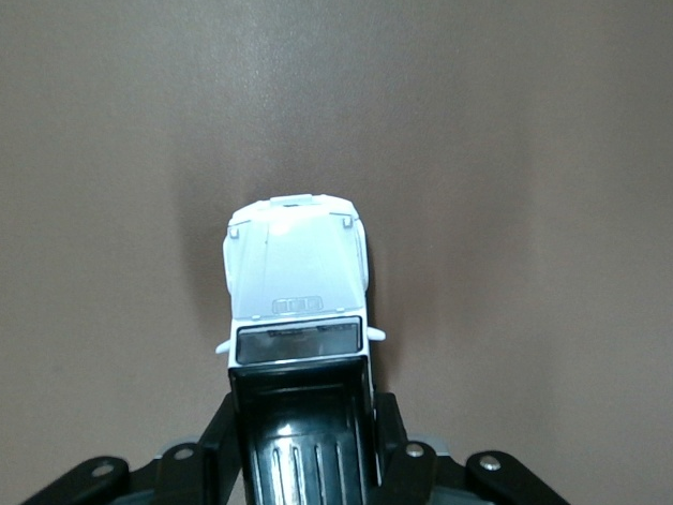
(1) Give a pixel on a white hood, and its distance along the optical axis in inches.
Solution: (297, 264), 6 inches
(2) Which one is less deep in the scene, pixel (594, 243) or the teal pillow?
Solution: not in frame
